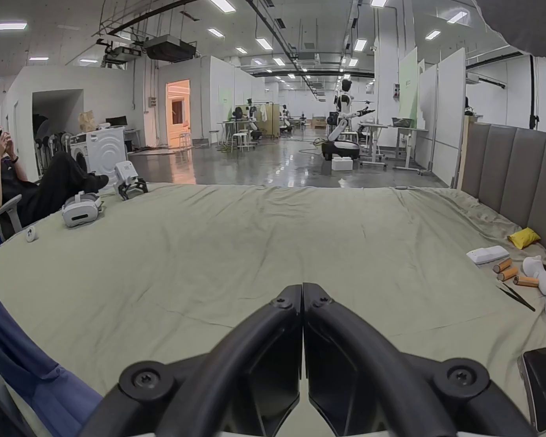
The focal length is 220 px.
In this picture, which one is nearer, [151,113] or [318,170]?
[318,170]

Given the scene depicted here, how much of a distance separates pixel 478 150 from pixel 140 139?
8150 millimetres

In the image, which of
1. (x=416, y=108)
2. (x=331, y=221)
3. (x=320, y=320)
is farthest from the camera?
(x=416, y=108)

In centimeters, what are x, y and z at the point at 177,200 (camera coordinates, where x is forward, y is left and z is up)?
(91.9, 41.6, 6.6)

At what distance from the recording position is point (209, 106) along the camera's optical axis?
619.7 centimetres

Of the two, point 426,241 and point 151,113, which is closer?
point 426,241

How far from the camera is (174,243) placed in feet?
1.97

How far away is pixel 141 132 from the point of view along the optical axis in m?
6.29

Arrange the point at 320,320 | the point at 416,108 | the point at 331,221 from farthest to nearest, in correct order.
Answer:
the point at 416,108
the point at 331,221
the point at 320,320

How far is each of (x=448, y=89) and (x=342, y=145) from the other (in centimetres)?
204.5

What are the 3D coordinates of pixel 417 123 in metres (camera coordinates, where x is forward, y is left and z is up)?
(2.843, -2.304, 1.501)

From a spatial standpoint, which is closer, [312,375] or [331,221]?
[312,375]

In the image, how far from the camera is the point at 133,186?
1018 mm

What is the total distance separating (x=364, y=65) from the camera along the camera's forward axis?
533.5cm

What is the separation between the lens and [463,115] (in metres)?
1.64

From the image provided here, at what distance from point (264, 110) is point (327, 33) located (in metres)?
3.43

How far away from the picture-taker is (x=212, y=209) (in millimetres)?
820

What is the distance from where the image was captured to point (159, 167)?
4377mm

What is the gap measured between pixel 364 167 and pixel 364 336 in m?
3.84

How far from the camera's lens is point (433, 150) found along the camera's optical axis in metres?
2.64

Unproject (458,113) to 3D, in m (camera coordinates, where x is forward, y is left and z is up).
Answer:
(1.737, -2.091, 1.146)

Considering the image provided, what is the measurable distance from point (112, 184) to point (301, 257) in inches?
108.13

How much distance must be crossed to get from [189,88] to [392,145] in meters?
6.29
